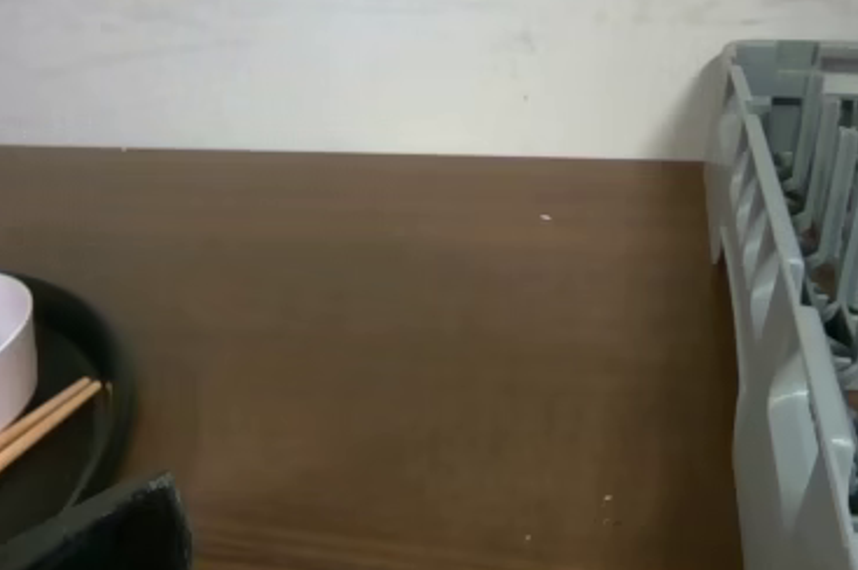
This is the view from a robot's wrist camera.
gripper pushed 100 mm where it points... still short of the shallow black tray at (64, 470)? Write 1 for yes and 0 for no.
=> 1
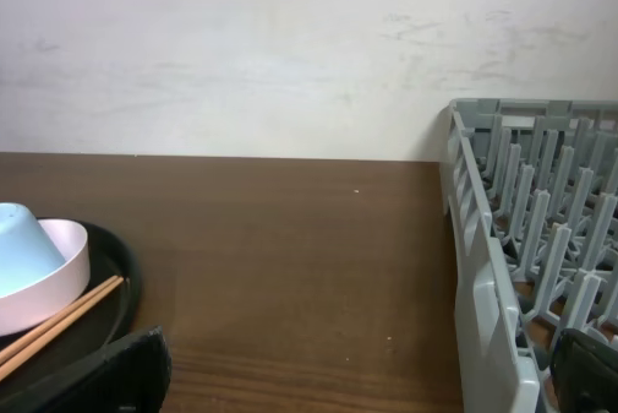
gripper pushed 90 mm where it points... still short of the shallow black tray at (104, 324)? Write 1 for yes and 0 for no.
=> 1
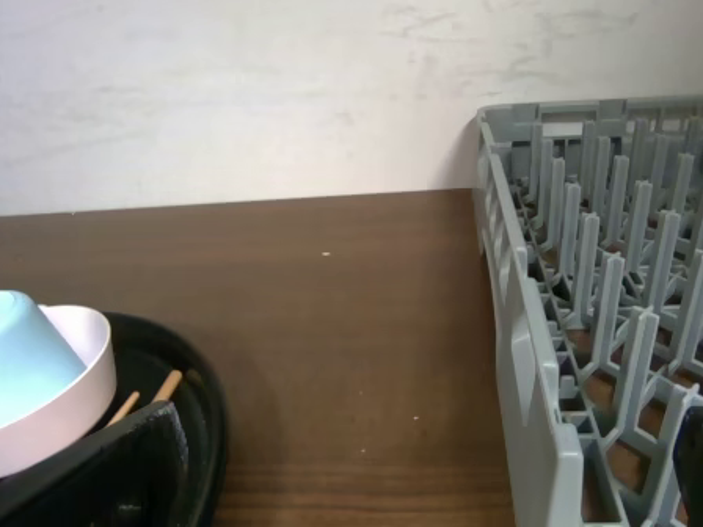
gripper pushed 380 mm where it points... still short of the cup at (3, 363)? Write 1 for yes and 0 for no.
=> 0
